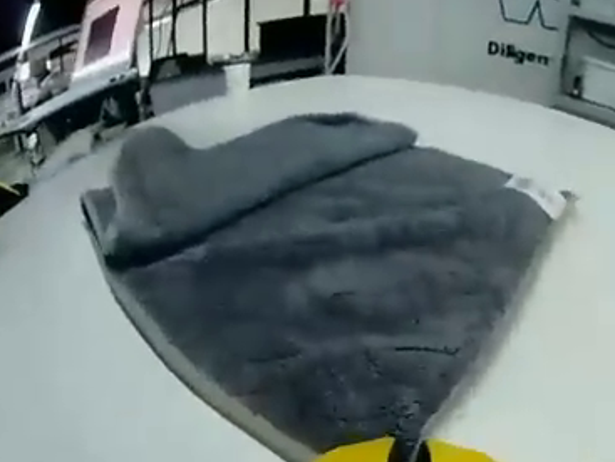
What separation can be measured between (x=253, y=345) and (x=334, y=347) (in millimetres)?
37

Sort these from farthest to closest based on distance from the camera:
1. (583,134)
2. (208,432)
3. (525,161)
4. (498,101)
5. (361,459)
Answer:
(498,101) > (583,134) > (525,161) > (208,432) > (361,459)

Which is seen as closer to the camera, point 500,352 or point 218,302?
point 500,352

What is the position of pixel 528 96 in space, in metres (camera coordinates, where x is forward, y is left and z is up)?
(2.372, -1.739, 1.202)

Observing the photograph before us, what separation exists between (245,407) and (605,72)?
8.719 ft

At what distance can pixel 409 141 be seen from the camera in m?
0.382

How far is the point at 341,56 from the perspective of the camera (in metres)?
3.092

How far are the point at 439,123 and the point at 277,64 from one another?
2.614 m

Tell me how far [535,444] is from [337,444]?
0.076 meters

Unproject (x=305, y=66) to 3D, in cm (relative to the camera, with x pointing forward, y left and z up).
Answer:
(296.3, 8.6, 148.7)

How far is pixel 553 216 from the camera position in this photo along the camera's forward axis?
0.744ft

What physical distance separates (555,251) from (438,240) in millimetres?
87

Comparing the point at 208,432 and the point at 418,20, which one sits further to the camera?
the point at 418,20

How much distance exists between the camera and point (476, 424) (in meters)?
0.107

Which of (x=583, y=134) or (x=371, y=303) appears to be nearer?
(x=371, y=303)

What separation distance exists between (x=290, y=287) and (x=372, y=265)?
47mm

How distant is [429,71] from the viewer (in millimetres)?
2833

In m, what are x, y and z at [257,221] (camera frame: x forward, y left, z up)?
(0.252, 0.036, 0.007)

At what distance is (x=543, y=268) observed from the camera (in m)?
0.182

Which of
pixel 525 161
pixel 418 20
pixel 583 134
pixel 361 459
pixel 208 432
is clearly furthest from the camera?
pixel 418 20

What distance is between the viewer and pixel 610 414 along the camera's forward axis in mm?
92

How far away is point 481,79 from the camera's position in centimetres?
258.4

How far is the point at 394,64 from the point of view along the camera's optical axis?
2.982 m
